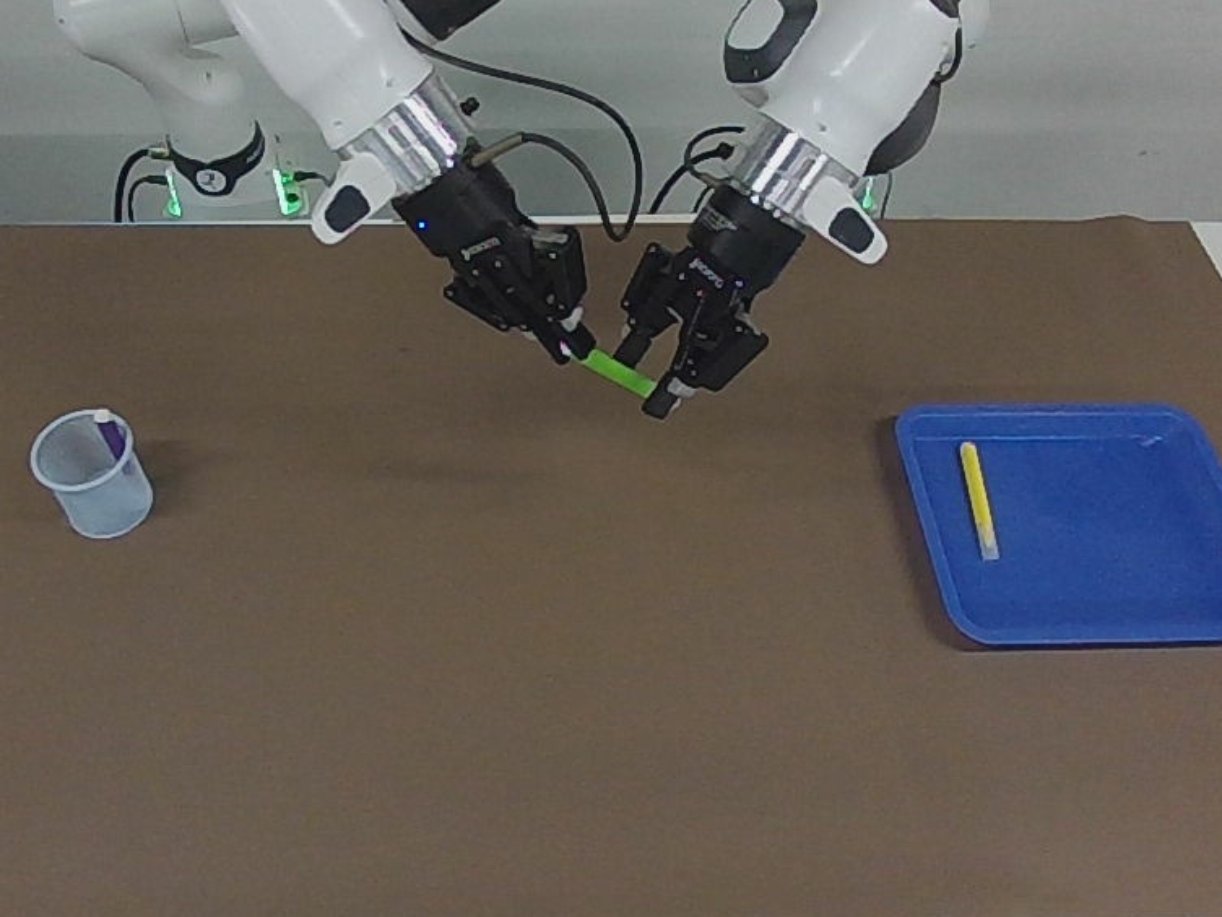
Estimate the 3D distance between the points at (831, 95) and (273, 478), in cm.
64.9
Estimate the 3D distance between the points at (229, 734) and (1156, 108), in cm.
201.4
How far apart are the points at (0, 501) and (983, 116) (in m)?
1.817
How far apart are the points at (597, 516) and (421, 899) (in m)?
0.384
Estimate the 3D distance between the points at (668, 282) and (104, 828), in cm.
63.8
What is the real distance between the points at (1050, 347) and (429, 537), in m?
0.735
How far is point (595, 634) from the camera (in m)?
0.930
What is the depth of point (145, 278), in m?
1.173
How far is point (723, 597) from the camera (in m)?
0.953
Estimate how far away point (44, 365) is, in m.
1.101
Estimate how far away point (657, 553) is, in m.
0.981
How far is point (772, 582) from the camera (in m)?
0.966
